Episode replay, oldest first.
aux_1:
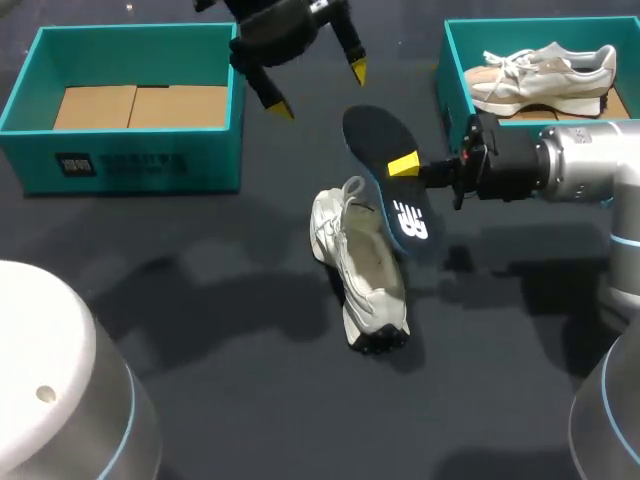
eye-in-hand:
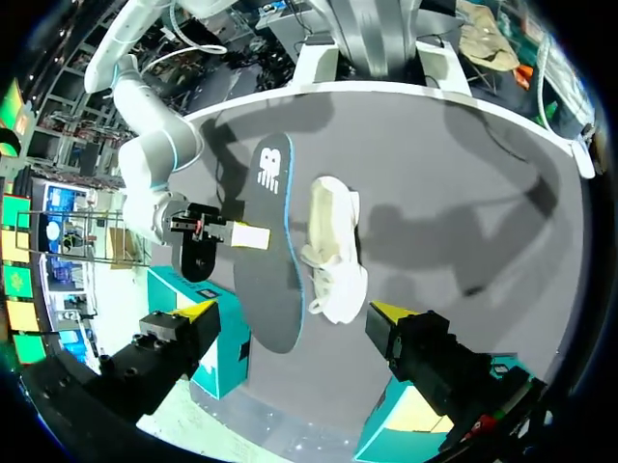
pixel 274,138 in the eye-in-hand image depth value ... 22.8 cm.
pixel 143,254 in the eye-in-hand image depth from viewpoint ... 216.4 cm.
